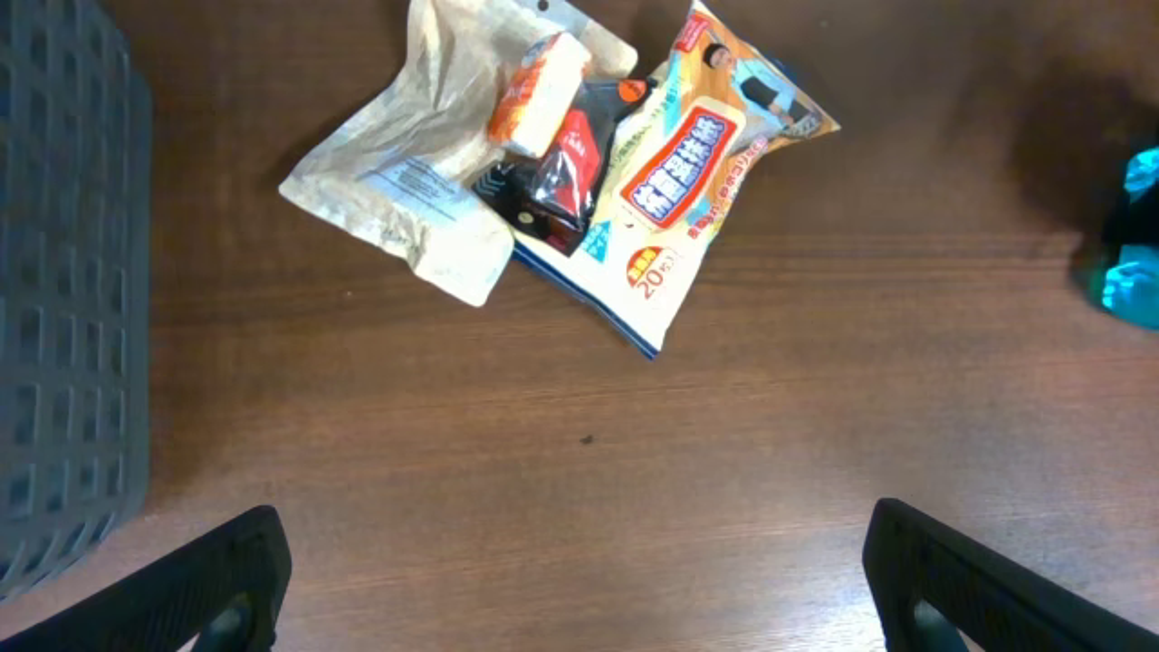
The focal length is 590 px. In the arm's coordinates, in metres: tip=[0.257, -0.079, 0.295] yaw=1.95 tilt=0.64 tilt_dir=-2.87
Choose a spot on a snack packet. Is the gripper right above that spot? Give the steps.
Snack packet: at (727, 111)
Where the gripper would land: (543, 456)
Offset right in the picture ~ 0.115 m
Offset up in the picture ~ 0.223 m
Picture right, in the arm's axes = (cos(yaw), sin(yaw)) = (cos(1.95), sin(1.95)) = (-0.370, 0.929)
Picture up, in the arm's axes = (-sin(yaw), cos(yaw)) = (-0.929, -0.370)
Move = offset right * picture right + offset up * picture up = 0.115 * (-0.370, 0.929) + 0.223 * (-0.929, -0.370) = (-0.250, 0.024) m
New position = tip + move = (0.257, -0.079) + (-0.250, 0.024) = (0.007, -0.055) m
Distance to move = sqrt((-0.250)**2 + 0.024**2) = 0.251 m
Lined up (within 0.02 m)? 0.251 >= 0.02, so no
